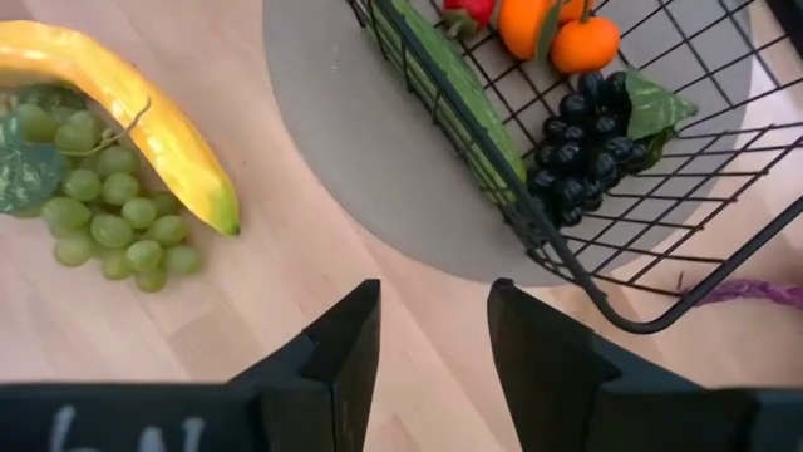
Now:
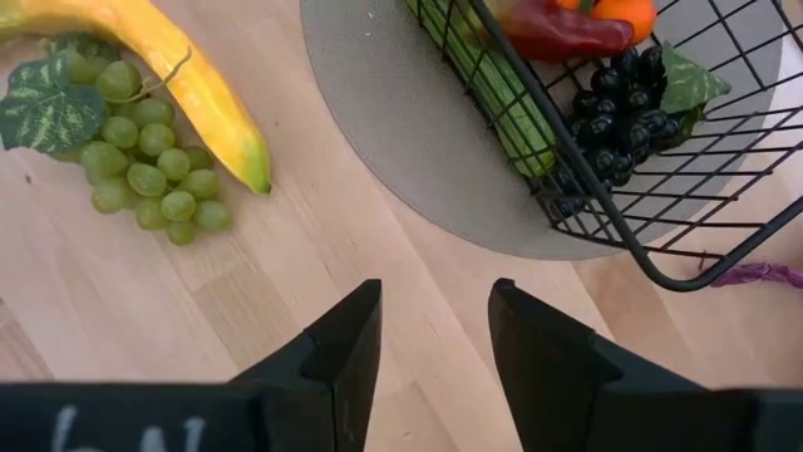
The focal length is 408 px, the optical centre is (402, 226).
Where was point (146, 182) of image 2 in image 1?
[109, 233]
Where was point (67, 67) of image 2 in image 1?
[22, 125]
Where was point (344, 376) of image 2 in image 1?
on the gripper
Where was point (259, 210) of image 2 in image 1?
[229, 252]
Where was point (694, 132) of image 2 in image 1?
[666, 152]
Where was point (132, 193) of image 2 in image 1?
[97, 245]
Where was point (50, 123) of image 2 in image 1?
[6, 183]
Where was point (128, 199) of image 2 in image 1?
[93, 250]
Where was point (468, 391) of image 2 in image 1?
[449, 424]
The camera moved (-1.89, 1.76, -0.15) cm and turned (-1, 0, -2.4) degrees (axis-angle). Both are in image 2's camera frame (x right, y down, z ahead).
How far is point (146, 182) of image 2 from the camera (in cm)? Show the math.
In image 1: (109, 233)
Lens distortion: small
With the camera's turn undone = (109, 233) rotated by (1, 0, 2.4) degrees = (109, 214)
Shift in x = 109 - 146 = -37 px
Pixels from centre = 109 - 402 = -293 px
Depth = (focal length * move right - pixels from centre * move ahead) / shift = (408 * (-1.89) - (-293) * (-0.15)) / (-37) = (-771.12 - 43.95) / (-37) = -815.07 / (-37) = 22.0 cm
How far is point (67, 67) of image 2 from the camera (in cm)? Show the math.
In image 1: (22, 125)
Lens distortion: small
With the camera's turn undone = (22, 125) rotated by (1, 0, 2.4) degrees = (25, 101)
Shift in x = 25 - 67 = -42 px
Pixels from centre = 25 - 402 = -377 px
Depth = (focal length * move right - pixels from centre * move ahead) / shift = (408 * (-1.89) - (-377) * (-0.15)) / (-42) = (-771.12 - 56.55) / (-42) = -827.67 / (-42) = 19.7 cm
